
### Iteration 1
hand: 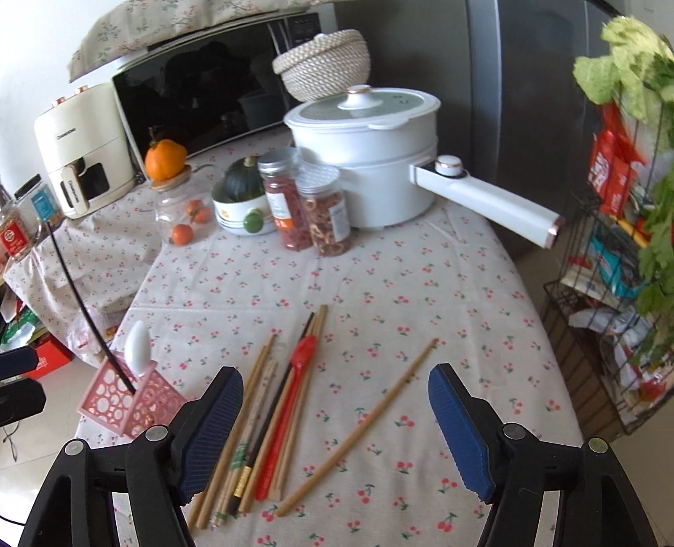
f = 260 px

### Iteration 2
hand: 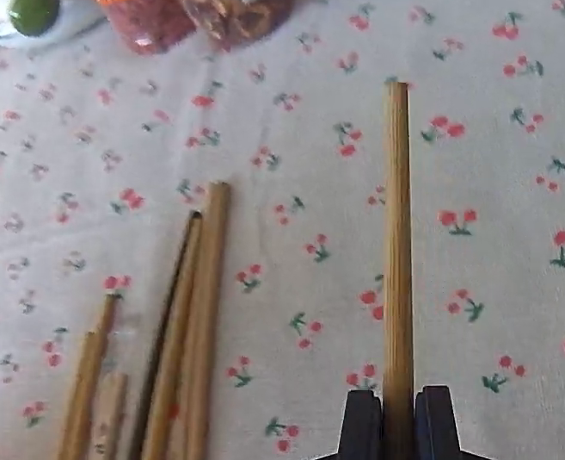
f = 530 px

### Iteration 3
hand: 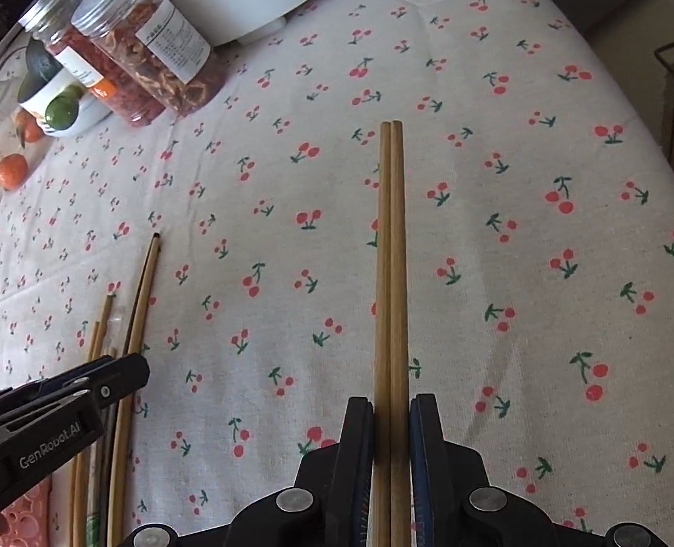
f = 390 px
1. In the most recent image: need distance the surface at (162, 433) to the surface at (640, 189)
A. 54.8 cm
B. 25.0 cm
B
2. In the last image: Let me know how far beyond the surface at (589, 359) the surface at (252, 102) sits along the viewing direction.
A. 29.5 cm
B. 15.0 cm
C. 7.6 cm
B
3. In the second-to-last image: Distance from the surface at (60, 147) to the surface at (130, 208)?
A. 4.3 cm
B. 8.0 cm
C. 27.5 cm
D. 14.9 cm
B
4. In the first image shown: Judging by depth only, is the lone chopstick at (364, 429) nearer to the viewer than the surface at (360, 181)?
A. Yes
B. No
A
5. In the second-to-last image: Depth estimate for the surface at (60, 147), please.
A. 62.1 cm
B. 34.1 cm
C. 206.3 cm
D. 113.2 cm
B
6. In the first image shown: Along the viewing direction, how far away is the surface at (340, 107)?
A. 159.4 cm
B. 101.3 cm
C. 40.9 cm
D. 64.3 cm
C
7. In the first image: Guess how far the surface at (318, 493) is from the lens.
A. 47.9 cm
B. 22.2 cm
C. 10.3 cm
B
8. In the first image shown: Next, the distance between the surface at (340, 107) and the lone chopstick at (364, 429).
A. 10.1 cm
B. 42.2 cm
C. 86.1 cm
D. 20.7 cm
B
